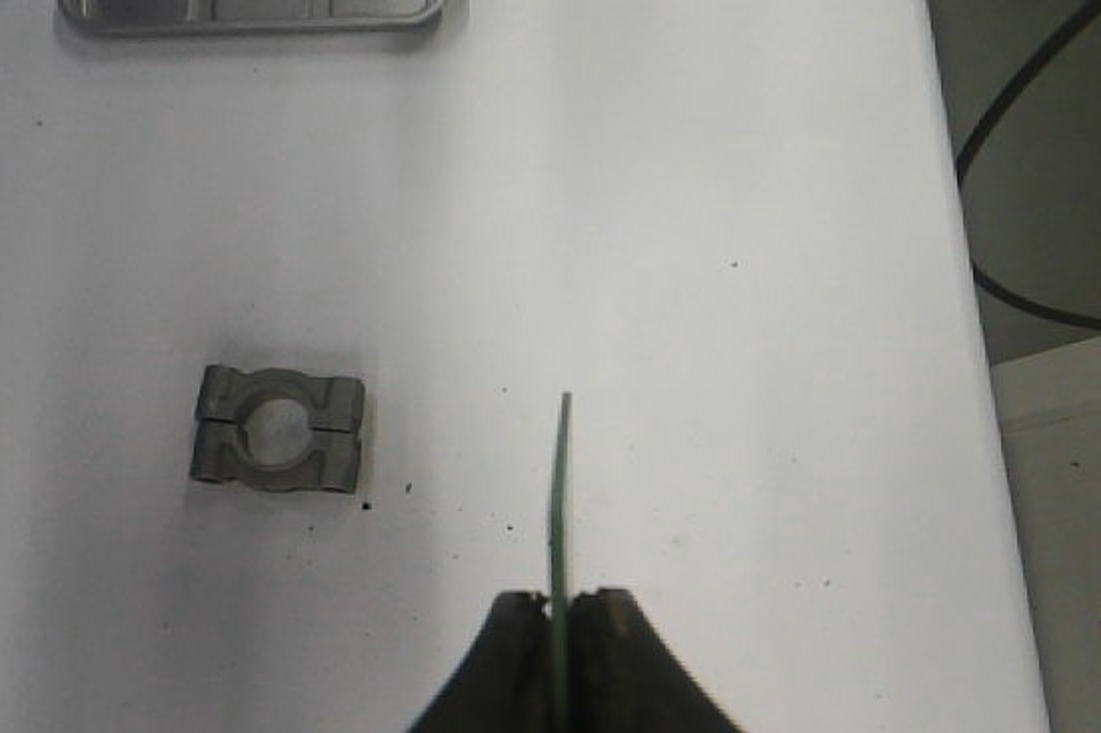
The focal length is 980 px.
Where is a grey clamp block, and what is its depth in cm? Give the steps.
Position in the image: (234, 400)
Edges: (199, 425), (358, 435)
Size in the image = √((358 - 199)² + (435 - 425)²) = 159 px
Physical size ≈ 5.2 cm
Depth = focal length × physical size / size in the image = 980 × 5.2 / 159 = 32.1 cm
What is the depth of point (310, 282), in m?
0.344
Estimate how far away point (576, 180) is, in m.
0.354
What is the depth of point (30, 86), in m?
0.365
